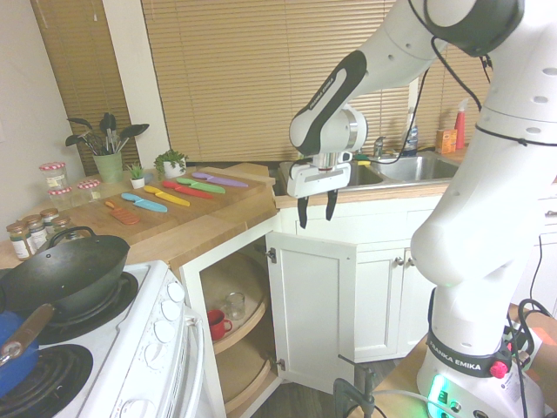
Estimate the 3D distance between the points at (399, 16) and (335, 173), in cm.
45.4
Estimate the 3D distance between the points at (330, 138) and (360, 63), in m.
0.181
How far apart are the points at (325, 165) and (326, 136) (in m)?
0.147
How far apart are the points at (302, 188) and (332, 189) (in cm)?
11.9
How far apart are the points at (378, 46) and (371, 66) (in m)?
0.032
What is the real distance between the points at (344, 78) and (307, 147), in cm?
16.6
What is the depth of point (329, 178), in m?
0.922
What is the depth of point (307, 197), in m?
0.908
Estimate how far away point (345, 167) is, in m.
0.940
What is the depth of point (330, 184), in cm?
93.1
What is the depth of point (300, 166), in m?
0.867
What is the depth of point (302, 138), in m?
0.729
